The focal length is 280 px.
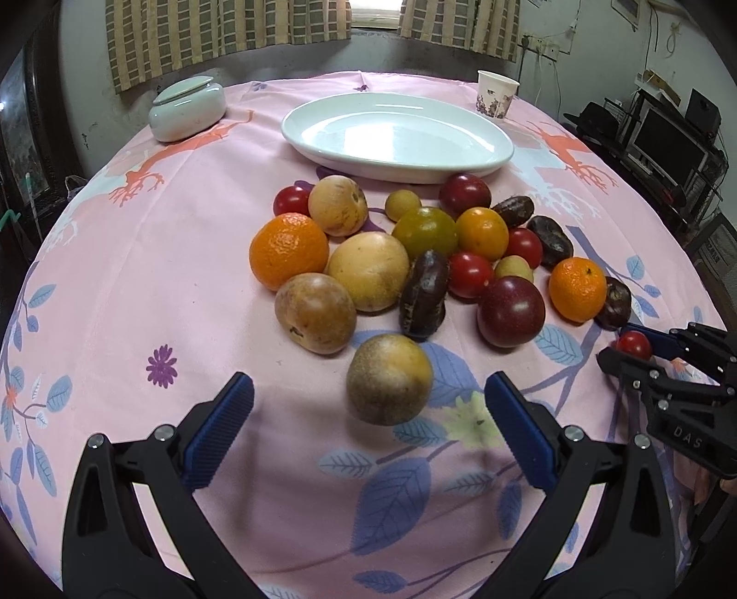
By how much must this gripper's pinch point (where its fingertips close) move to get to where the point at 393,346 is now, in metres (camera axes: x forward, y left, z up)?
(-0.012, -0.011, 0.012)

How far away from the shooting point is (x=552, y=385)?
132 mm

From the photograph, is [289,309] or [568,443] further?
[289,309]

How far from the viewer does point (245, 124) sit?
327 millimetres

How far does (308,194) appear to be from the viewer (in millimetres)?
192

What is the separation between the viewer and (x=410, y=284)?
0.133 meters

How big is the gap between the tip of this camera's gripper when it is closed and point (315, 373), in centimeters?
2.8

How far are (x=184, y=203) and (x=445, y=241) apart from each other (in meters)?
0.230

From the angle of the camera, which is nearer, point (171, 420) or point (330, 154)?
point (171, 420)

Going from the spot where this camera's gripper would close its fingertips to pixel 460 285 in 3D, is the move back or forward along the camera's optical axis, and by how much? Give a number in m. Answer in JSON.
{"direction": "forward", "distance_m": 0.026}

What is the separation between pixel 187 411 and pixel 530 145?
1.595ft

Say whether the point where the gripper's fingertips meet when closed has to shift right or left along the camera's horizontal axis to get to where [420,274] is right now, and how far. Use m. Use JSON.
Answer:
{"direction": "right", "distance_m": 0.025}

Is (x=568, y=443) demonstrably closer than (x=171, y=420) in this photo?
Yes

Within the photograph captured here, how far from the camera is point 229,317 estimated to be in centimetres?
15.3

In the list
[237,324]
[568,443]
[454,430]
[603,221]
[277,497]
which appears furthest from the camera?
[603,221]

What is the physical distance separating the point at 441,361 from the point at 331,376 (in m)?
0.057

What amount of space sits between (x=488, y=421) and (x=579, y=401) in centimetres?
6.6

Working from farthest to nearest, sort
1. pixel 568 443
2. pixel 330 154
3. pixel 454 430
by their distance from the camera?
pixel 330 154
pixel 454 430
pixel 568 443

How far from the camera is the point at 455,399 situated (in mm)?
130

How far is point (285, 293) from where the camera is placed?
4.92 inches

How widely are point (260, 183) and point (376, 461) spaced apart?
23.7cm

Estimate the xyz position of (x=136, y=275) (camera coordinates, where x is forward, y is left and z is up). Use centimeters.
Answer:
(16.5, 18.0, 1.3)

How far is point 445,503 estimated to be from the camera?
96 mm

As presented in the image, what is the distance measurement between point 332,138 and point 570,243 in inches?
10.38

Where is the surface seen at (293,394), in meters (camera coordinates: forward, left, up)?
(0.129, 0.036, -0.050)

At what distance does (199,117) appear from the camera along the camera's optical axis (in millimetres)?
313

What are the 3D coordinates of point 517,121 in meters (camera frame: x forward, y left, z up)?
(0.393, -0.270, 0.308)
